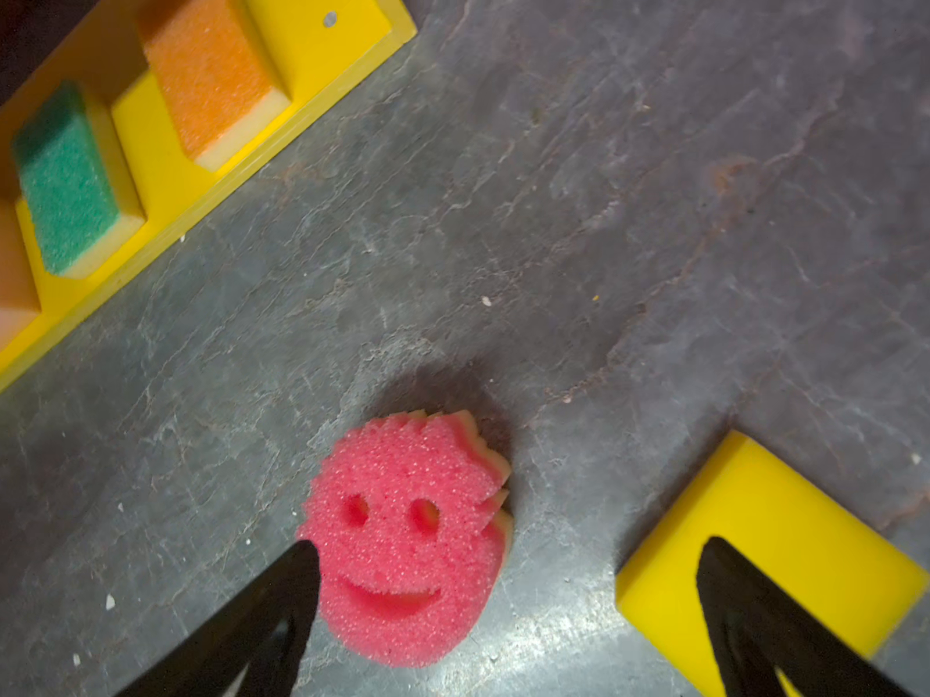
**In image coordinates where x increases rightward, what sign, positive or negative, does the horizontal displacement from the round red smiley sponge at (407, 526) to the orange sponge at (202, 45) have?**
negative

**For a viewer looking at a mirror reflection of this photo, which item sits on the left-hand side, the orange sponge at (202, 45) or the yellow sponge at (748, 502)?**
the yellow sponge

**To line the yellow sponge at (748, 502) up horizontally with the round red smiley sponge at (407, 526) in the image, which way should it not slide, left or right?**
right

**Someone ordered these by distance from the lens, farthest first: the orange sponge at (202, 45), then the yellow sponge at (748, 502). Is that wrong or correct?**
correct

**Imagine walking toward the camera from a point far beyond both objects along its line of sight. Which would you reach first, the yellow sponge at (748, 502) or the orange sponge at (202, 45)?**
the orange sponge

